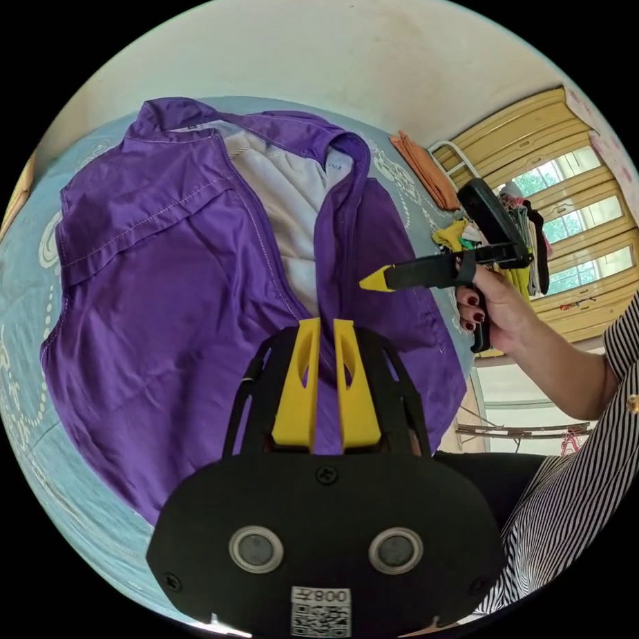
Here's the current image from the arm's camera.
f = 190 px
1. I want to know how far point (176, 213) is from the camera. In m, please.
0.161 metres
2. I want to know how far point (474, 396) is from the camera. In m, please.
1.585 metres
3. I want to know how far point (245, 267) is from the camera. In m, please.
0.192 metres
4. I want to know how far point (357, 184) is from the camera. In m, please.
0.267 metres
5. I want to know how far point (280, 293) is from the camera. In m, please.
0.205 metres
6. I want to know how far point (204, 301) is from the camera. In m, please.
0.169 metres
7. How far is point (298, 432) from where the picture was taken? In m, please.
0.062 metres
